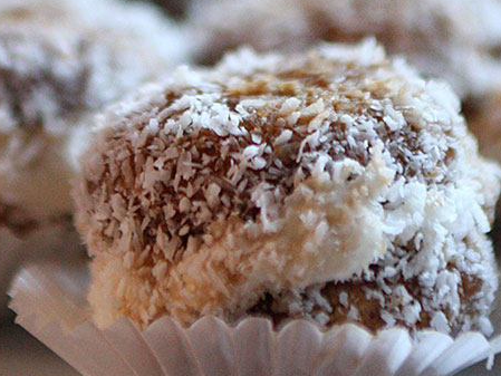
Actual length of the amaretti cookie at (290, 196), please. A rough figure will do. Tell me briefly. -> Looks like 42 mm.
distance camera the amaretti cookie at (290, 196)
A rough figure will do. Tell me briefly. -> Estimated at 121 mm.
